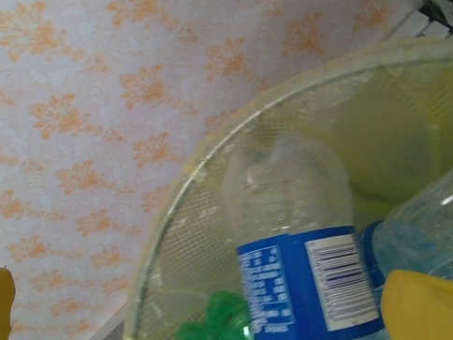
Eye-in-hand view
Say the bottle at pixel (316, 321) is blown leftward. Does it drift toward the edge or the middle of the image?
The middle
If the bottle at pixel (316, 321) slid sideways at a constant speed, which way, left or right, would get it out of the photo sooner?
Right
